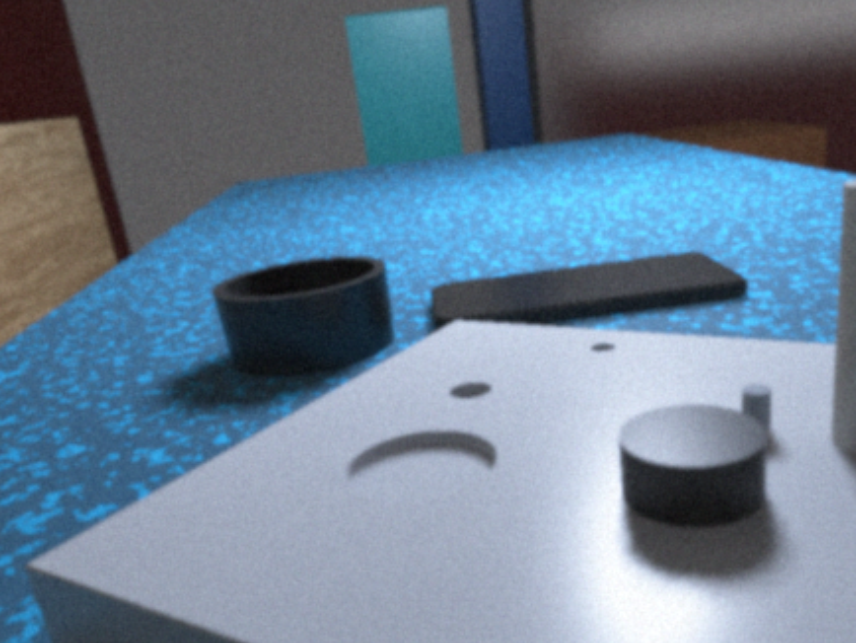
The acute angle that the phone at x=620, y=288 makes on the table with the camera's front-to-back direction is 89°.
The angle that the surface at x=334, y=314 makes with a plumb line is 2°.
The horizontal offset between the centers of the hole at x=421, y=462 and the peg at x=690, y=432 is 0.065 m.
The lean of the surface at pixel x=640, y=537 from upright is 90°.
